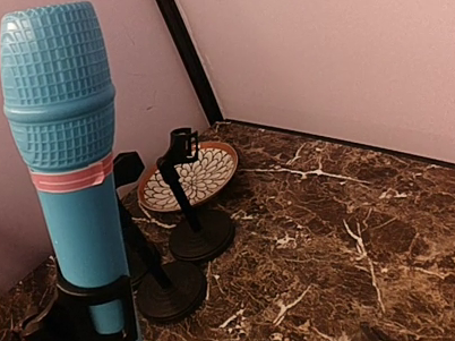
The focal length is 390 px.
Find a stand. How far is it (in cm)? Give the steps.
Position in the image: (202, 237)
Opposite edges: (166, 151), (210, 258)
Span in pixels = √((210 - 166)² + (258 - 151)²) = 116 px
Physical span ≈ 17.6 cm
Depth = focal length × physical span / span in pixels = 390 × 17.6 / 116 = 59.2 cm
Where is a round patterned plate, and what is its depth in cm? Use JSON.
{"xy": [204, 176], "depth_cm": 76.5}
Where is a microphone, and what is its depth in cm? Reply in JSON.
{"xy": [58, 91], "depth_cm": 12.4}
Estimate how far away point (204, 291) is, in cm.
52.9
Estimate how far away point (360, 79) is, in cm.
60.8
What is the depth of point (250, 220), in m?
0.621
